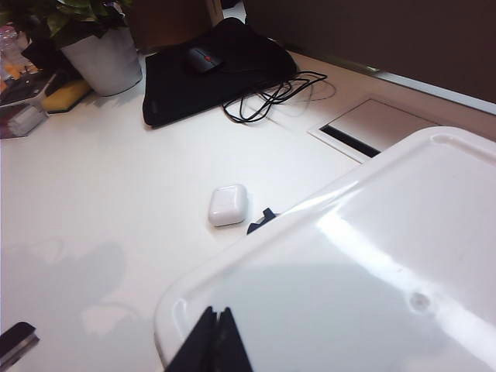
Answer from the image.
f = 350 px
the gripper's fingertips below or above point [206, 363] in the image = above
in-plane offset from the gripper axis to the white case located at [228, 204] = left: 0.024 meters, then down: 0.146 meters
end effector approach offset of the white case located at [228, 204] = 0.264 meters
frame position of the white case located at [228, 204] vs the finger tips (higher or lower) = higher
